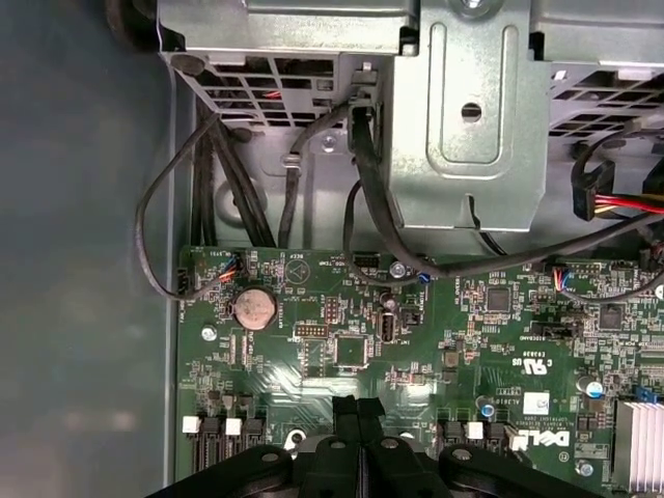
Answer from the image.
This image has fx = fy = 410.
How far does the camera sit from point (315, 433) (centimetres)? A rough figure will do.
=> 21
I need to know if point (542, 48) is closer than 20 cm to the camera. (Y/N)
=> Y
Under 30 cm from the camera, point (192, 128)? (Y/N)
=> Y
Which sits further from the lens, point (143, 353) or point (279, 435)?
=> point (279, 435)
